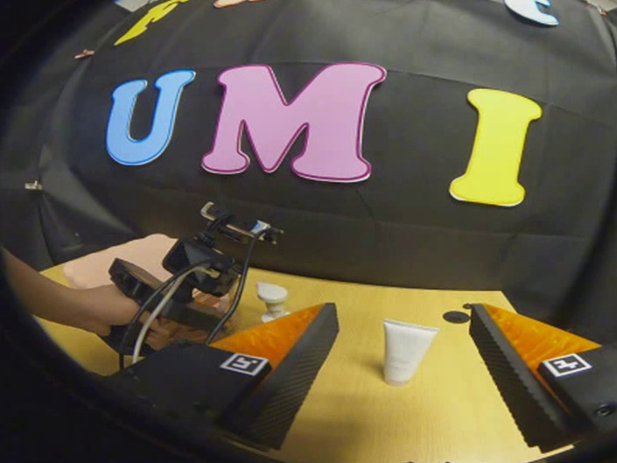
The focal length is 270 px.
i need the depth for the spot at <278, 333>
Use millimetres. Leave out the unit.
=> 118
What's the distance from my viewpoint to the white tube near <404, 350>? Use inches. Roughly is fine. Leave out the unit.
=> 11
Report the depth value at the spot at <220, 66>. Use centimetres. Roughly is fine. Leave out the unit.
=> 48
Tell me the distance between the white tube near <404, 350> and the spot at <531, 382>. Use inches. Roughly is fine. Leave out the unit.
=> 10
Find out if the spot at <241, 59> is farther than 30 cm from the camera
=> yes
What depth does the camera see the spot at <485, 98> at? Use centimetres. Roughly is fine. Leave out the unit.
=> 36
